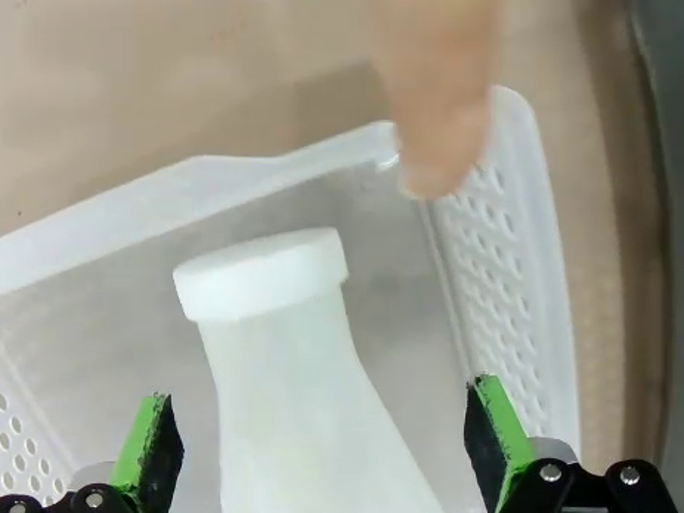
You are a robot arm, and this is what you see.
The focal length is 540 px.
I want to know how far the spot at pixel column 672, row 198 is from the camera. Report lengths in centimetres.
Maybe 19.6 centimetres.

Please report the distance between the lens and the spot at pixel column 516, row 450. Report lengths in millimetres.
Estimated at 108 millimetres.

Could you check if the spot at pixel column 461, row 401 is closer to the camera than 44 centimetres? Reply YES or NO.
YES

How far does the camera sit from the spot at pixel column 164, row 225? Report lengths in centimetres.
About 10.4 centimetres from the camera.

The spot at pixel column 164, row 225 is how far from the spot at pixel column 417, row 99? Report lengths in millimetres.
Looks like 105 millimetres.

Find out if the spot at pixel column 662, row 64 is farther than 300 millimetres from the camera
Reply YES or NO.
NO

